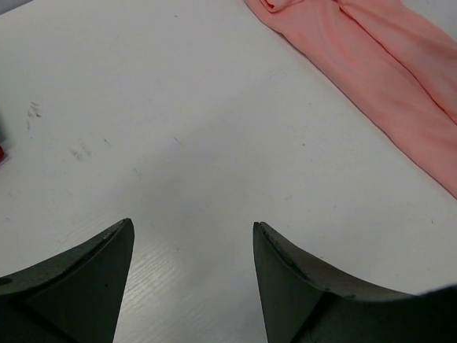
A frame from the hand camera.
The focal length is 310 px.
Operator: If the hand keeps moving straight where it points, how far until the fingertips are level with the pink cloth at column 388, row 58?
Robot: 34.6 cm
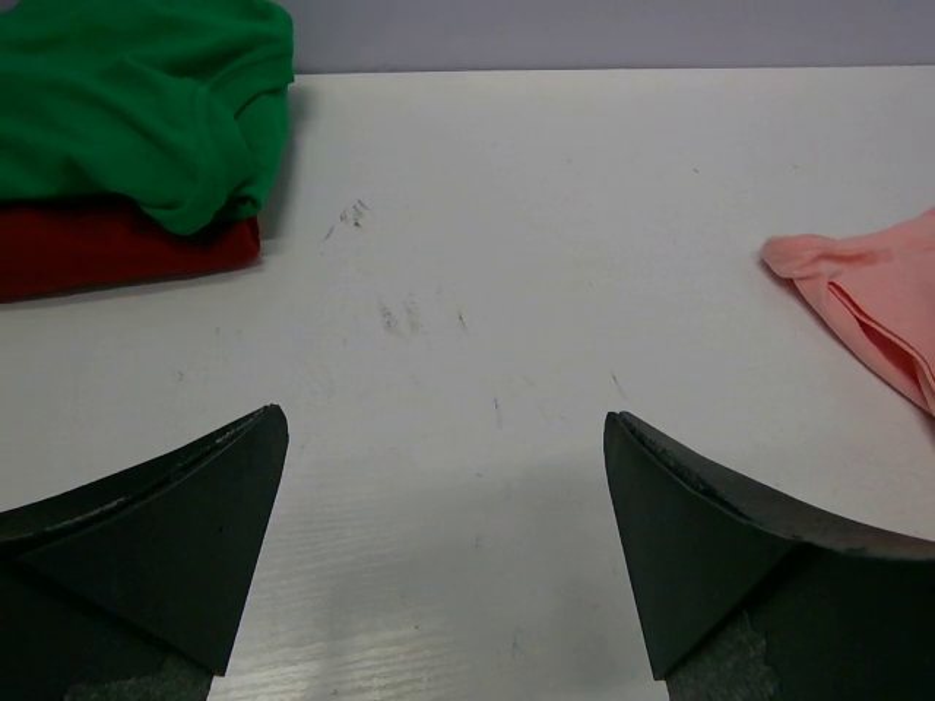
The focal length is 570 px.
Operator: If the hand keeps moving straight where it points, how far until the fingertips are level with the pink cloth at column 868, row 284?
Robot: 16.2 cm
